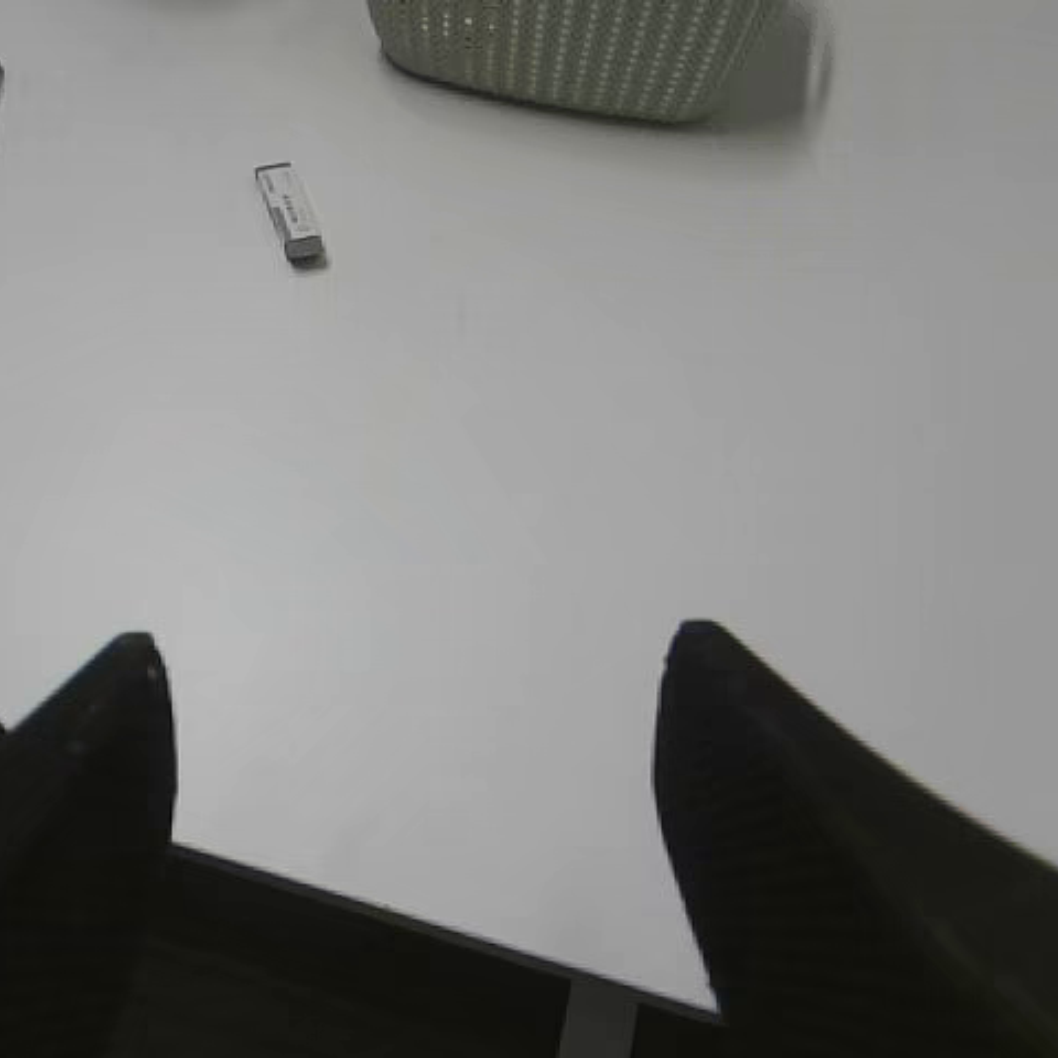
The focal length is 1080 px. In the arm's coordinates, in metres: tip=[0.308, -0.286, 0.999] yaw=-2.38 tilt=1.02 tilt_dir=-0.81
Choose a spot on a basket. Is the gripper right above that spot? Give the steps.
Basket: at (657, 60)
Where the gripper would land: (416, 1032)
Offset right in the image ≈ 0.113 m
Offset up in the image ≈ 0.379 m
Image right, in the arm's axes = (cos(yaw), sin(yaw)) = (cos(-2.38), sin(-2.38)) = (-0.724, -0.690)
Image up, in the arm's axes = (-sin(yaw), cos(yaw)) = (0.690, -0.724)
Move = offset right × image right + offset up × image up = 0.113 × (-0.724, -0.690) + 0.379 × (0.690, -0.724) = (0.180, -0.352) m
New position = tip + move = (0.308, -0.286) + (0.180, -0.352) = (0.488, -0.638) m
Length of the move = √(0.180² + (-0.352)²) = 0.395 m
Lined up (within 0.02 m)? 0.395 ≥ 0.02, so no
